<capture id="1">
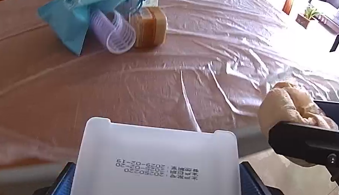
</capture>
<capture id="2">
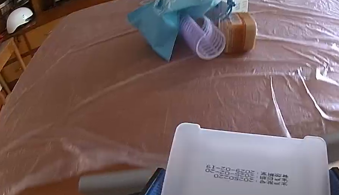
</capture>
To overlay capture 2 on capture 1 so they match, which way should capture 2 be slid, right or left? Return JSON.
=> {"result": "left"}
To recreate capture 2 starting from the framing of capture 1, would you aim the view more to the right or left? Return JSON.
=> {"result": "left"}
